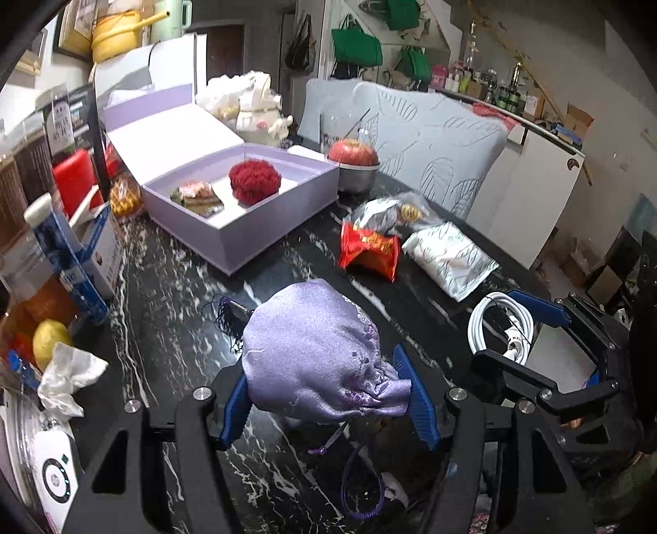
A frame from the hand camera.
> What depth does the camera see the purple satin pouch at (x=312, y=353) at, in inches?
3.4 inches
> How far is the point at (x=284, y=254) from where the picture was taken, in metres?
0.284 metres
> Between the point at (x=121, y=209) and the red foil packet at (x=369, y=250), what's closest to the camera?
the red foil packet at (x=369, y=250)
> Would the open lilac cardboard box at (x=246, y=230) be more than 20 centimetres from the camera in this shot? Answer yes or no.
yes
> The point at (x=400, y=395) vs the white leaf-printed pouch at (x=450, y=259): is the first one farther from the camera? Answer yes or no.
no
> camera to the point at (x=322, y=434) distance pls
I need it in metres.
0.153 metres
